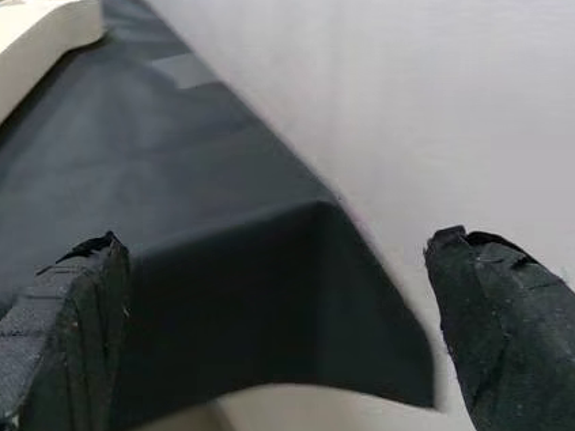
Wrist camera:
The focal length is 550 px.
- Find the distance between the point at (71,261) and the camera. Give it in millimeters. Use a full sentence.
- Measured from the camera, the point at (71,261) is 88 mm away.
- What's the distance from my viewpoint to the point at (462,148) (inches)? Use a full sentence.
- From the viewpoint of this photo, the point at (462,148) is 11.9 in away.
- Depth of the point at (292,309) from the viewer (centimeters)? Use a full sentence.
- The distance between the lens and the point at (292,309) is 29.0 cm.
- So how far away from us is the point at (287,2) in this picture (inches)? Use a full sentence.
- Measured from the camera, the point at (287,2) is 15.6 in away.
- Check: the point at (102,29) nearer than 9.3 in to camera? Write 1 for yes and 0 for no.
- 0
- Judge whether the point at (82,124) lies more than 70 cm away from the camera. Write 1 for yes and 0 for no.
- 0
